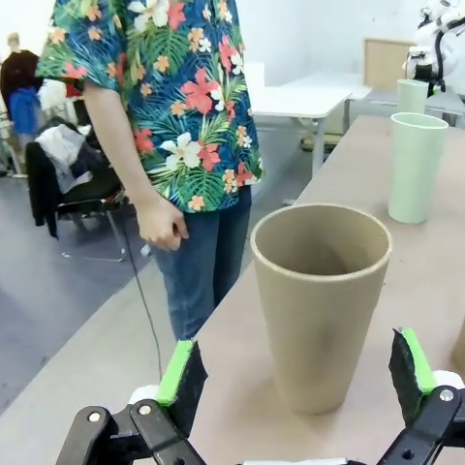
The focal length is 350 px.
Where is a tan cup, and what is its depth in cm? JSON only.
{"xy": [321, 254], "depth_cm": 25.6}
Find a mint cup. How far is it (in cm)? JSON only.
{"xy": [419, 135], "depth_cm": 43.1}
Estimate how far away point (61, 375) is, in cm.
130.3
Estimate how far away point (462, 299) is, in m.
0.367
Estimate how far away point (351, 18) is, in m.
3.056
